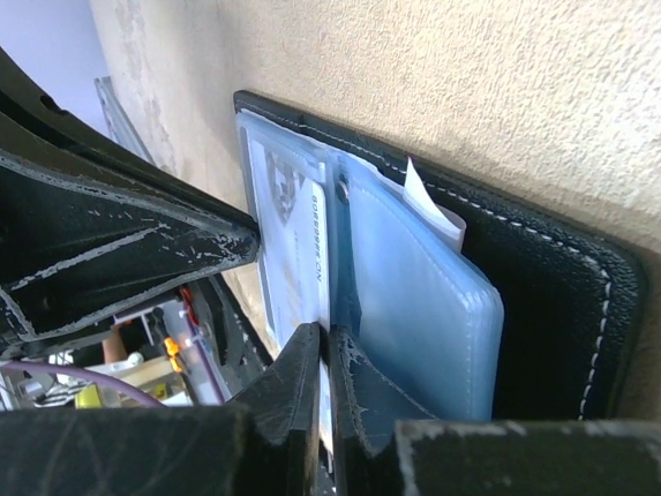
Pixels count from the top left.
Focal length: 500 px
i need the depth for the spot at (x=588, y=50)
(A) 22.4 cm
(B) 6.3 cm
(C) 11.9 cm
(B)
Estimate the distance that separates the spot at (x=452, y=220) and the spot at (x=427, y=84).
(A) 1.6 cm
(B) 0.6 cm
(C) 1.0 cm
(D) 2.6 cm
(D)
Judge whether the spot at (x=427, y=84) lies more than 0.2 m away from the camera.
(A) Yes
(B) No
(B)
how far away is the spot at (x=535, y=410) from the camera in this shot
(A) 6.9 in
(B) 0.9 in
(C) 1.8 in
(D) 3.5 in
(D)
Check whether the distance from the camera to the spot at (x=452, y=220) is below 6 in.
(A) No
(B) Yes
(B)
